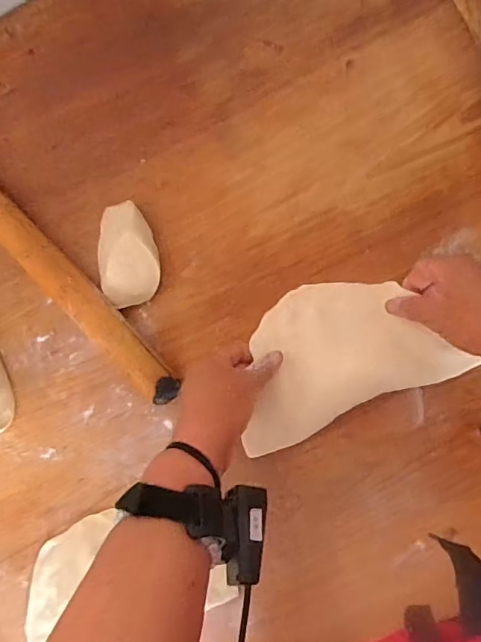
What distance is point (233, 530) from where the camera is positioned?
36.7 centimetres

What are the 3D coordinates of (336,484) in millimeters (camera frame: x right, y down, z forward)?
(92, 156, 475)

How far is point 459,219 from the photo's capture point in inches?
18.14

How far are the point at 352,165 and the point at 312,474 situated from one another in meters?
0.299

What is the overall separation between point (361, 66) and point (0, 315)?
464 millimetres

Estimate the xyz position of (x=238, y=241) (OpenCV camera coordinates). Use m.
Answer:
(-0.002, -0.080, 0.507)

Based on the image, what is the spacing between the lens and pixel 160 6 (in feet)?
1.747

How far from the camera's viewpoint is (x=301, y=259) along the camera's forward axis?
1.614 ft

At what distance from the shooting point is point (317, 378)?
0.455 m

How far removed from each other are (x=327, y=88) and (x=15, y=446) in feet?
1.632

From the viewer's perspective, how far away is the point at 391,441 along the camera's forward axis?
468 millimetres

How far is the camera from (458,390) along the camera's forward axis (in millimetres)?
454

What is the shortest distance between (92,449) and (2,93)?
409 millimetres

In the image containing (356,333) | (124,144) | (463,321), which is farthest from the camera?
(124,144)

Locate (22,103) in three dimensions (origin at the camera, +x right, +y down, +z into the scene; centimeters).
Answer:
(-24.2, -24.2, 56.7)

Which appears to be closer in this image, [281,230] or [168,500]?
[168,500]

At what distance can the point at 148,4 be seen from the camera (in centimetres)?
53.6

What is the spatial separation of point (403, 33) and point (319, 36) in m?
0.080

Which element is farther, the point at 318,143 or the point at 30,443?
the point at 30,443

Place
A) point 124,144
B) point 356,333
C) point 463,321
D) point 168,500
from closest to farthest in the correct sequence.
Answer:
1. point 168,500
2. point 463,321
3. point 356,333
4. point 124,144

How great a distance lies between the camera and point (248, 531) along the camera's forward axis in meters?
0.373

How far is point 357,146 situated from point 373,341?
18.8cm
